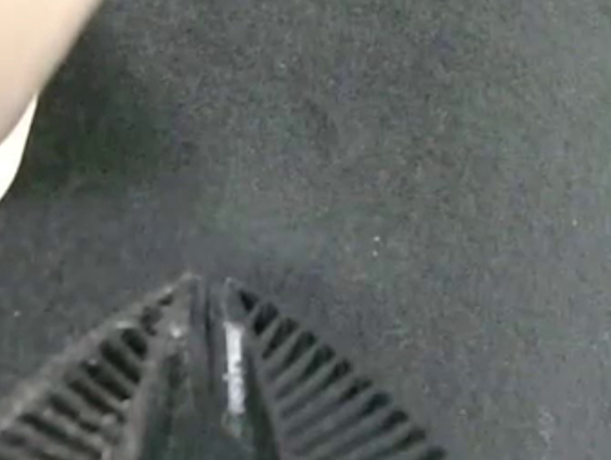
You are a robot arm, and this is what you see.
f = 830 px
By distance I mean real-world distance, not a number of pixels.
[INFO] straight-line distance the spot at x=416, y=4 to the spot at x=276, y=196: 5.2 centimetres
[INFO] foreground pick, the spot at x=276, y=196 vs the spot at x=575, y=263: the spot at x=276, y=196
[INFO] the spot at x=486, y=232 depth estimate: 16.8 centimetres
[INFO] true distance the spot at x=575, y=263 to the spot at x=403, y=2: 6.4 centimetres
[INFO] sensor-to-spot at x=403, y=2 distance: 16.7 centimetres
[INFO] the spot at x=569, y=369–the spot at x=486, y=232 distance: 3.2 centimetres
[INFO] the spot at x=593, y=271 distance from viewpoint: 17.7 centimetres
